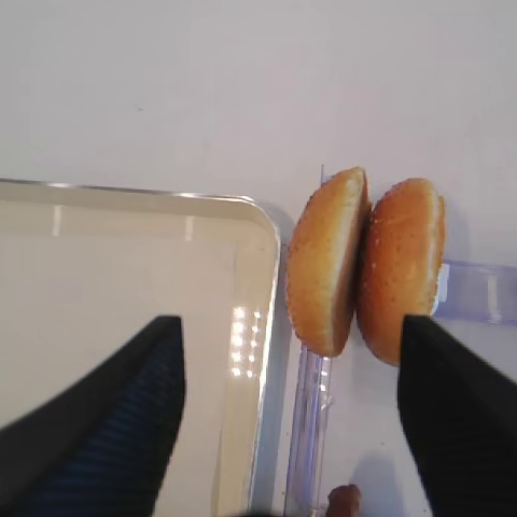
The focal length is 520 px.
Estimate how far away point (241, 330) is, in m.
0.326
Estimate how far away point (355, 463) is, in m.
0.305
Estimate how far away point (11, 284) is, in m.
0.354
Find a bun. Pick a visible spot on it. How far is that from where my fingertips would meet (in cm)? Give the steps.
Where the fingertips would meet: at (291, 349), depth: about 12.2 cm
Bun: at (322, 257), depth: about 21.9 cm
Ahead = object depth - fingertip depth = 21.9 - 12.2 = 9.7 cm
Right of the fingertips: about 1.3 cm
Down from the fingertips: about -1.8 cm
Straight-line distance = sqrt(ahead^2 + right^2 + down^2) = sqrt(9.7^2 + 1.3^2 + (-1.8)^2) = 10.0 cm
